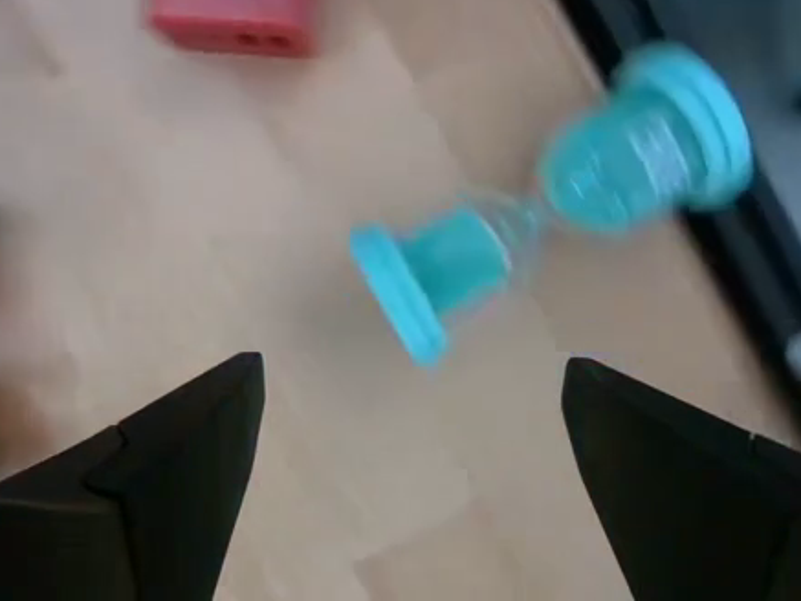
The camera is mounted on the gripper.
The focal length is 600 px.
Q: Across the image, toward the black frame rail near (754, 237), which way does the teal timer near (552, 217) need to go? Left or right?
A: right
Q: Would the fingertips overshoot the black frame rail near (754, 237) if the gripper advanced 3.1 cm? Answer yes or no.
A: no
